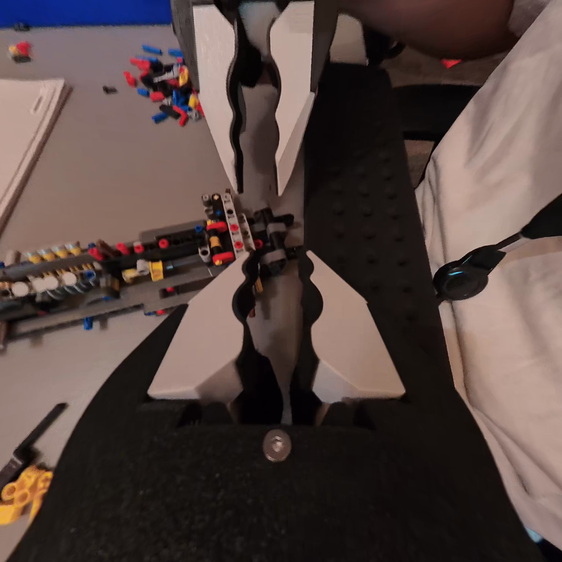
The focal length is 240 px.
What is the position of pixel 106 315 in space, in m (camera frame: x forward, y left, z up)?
(0.174, 0.129, -0.025)

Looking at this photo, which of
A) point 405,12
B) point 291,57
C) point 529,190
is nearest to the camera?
point 291,57

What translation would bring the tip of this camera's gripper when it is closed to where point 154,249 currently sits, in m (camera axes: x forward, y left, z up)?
(0.008, 0.087, 0.007)

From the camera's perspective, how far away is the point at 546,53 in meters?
0.17

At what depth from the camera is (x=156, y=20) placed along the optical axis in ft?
1.01

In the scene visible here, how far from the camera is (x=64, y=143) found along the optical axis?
231mm

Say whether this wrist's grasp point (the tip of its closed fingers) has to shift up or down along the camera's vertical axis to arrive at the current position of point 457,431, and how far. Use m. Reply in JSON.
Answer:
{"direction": "down", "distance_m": 0.050}

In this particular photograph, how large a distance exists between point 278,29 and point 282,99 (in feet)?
0.11

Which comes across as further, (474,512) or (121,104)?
(121,104)

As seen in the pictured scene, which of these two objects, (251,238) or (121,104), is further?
(121,104)

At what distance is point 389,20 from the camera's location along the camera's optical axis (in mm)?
231

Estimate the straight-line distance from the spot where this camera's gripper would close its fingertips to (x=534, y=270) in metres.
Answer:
0.17

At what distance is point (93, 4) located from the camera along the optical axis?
0.29 m

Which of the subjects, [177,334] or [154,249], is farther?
[154,249]

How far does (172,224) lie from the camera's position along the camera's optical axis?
0.675 ft

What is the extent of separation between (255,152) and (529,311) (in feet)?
0.84

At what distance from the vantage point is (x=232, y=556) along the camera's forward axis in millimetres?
37

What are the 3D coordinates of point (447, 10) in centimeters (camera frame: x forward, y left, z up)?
(22.3, -15.8, 25.5)

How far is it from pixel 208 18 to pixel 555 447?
0.32 metres

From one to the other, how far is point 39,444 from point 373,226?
10.63 inches

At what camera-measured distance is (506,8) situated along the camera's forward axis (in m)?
0.22

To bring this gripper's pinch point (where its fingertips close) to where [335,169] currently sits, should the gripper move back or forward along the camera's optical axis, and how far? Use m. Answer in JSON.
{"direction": "forward", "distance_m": 0.060}

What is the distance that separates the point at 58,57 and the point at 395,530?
47.8 centimetres

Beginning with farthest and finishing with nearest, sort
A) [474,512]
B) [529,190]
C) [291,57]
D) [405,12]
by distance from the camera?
1. [405,12]
2. [529,190]
3. [291,57]
4. [474,512]

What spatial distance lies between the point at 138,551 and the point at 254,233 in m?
0.17

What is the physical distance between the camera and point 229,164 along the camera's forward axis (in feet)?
0.55

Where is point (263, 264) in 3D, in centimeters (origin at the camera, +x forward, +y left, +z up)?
(17.3, 1.3, 1.2)
